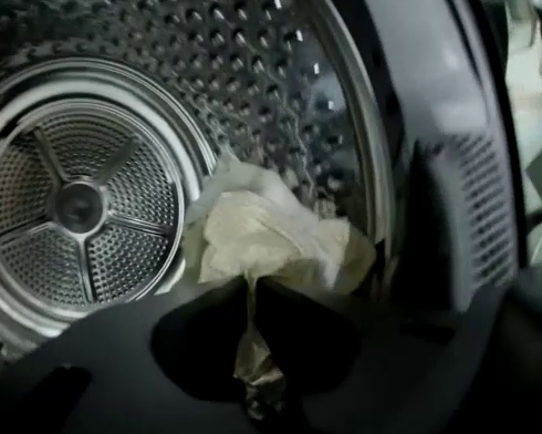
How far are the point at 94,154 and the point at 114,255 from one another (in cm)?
19.9

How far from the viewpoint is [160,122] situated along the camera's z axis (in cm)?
26.9

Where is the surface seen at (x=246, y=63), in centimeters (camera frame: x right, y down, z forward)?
(-3.0, -22.1, 18.0)

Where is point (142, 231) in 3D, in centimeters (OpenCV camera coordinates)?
(-25.7, 3.7, 27.9)

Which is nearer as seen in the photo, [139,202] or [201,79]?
[201,79]

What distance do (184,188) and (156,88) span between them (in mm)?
232

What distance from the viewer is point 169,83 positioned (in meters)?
0.238

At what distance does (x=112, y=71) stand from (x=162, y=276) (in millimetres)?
441

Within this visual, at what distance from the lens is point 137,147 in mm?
256

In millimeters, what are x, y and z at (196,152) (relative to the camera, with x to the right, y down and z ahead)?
(-165, -143, 329)

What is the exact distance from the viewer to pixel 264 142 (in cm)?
27.2

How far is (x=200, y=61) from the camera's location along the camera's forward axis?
0.618 ft

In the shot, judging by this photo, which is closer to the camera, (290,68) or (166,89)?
(290,68)

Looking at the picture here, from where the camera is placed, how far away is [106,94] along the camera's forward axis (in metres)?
0.174

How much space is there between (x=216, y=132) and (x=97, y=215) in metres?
0.290

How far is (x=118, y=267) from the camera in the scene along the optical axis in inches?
9.61

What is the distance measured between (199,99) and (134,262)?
1.178 feet

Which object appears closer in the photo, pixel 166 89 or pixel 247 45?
pixel 247 45

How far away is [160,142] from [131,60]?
192mm

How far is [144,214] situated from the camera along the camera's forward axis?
0.281m

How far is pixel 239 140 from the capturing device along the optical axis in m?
0.298
